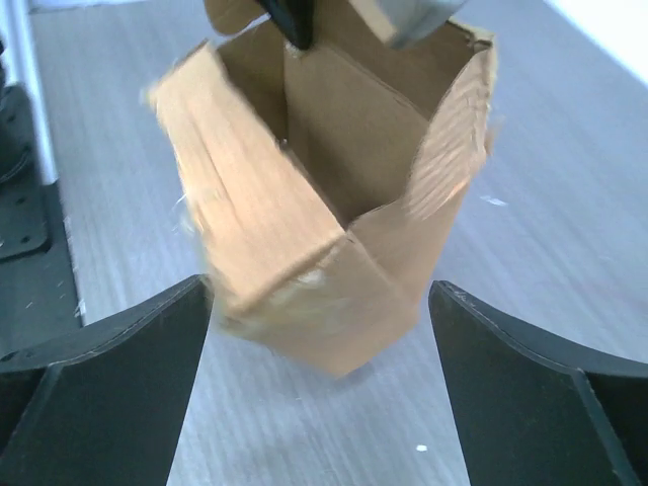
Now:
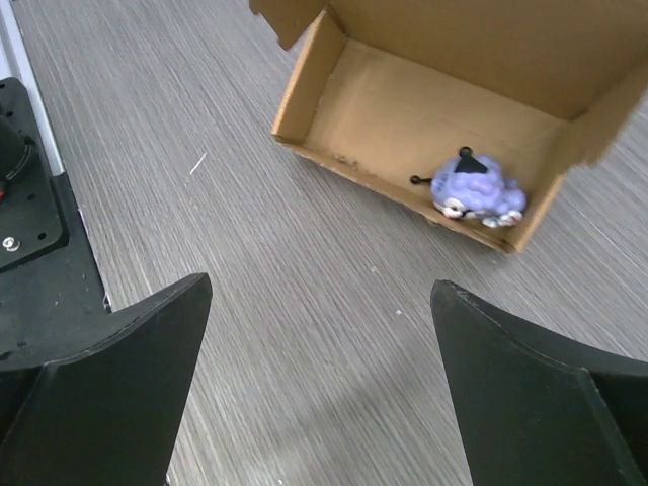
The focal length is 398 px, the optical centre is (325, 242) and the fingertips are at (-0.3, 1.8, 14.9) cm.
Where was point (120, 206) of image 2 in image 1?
[107, 222]
